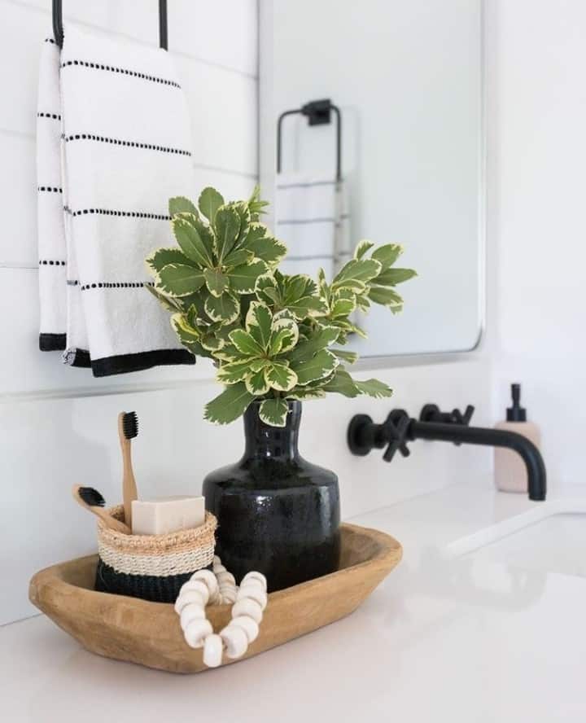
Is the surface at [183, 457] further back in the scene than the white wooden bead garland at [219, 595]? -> Yep
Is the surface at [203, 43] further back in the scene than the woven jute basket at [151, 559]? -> Yep
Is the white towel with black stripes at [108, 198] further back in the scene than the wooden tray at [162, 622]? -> Yep
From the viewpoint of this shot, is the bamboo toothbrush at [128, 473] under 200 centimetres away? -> Yep
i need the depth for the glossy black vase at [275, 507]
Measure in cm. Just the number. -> 139.4
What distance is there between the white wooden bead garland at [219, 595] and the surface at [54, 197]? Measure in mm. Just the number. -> 475
